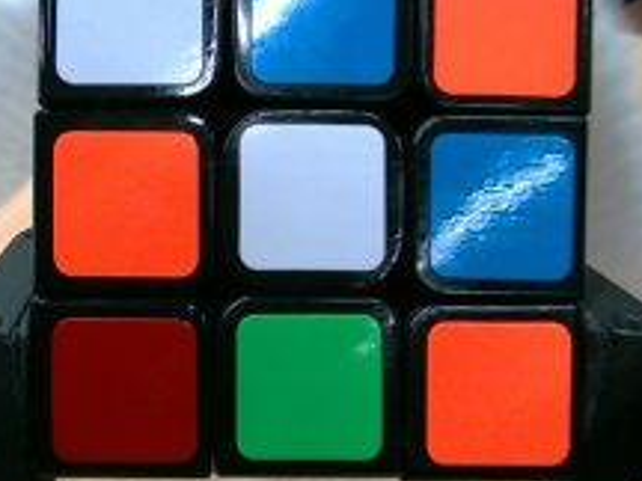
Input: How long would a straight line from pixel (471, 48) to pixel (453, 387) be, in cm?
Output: 4 cm.
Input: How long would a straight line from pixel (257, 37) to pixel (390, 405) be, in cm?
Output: 4 cm.
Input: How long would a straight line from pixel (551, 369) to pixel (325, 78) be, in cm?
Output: 4 cm.
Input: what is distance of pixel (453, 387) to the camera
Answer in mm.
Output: 73 mm.
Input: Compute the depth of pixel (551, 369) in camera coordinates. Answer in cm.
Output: 7 cm.
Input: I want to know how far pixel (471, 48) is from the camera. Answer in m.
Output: 0.07 m.
